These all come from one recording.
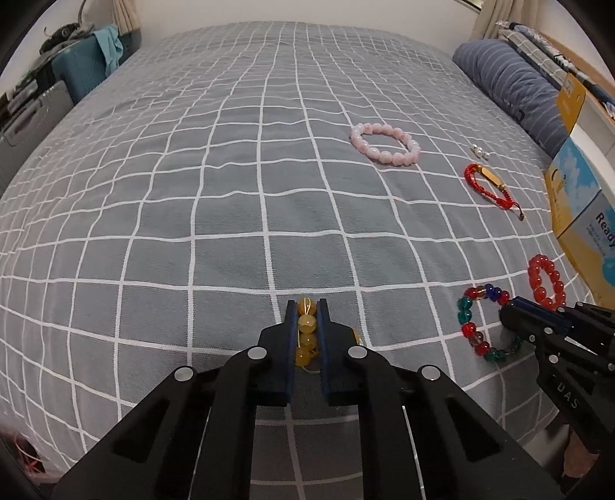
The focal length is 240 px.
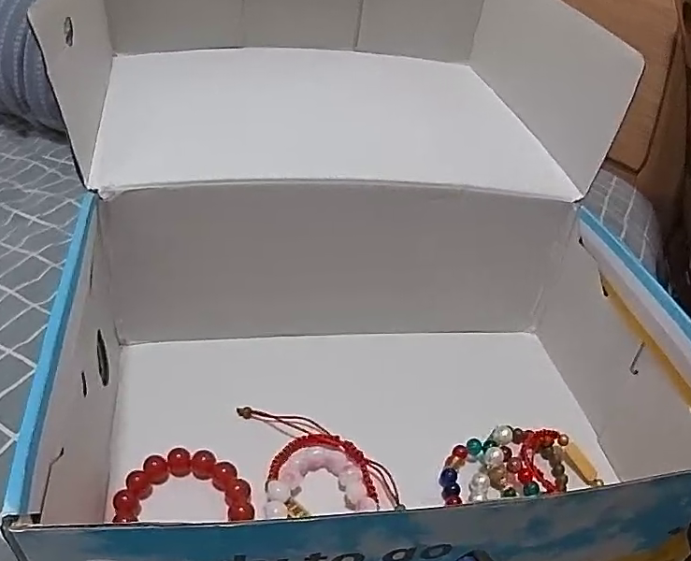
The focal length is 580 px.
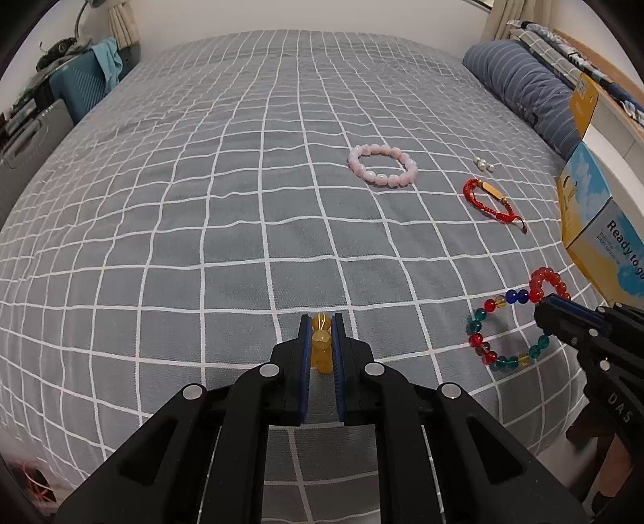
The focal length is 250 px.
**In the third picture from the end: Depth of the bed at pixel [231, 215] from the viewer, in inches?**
6.0 inches.

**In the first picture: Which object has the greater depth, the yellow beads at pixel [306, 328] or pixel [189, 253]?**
Pixel [189, 253].

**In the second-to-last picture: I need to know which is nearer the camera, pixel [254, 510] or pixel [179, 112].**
Pixel [254, 510].

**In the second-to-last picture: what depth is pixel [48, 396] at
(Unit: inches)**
7.1 inches.

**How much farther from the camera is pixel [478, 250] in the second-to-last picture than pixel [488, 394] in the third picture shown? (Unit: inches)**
10.8 inches.

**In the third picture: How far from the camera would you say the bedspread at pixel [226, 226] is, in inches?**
7.3 inches.

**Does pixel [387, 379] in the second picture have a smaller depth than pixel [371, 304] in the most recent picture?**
No.

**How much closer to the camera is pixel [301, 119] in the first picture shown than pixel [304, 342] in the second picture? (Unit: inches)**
6.9 inches.

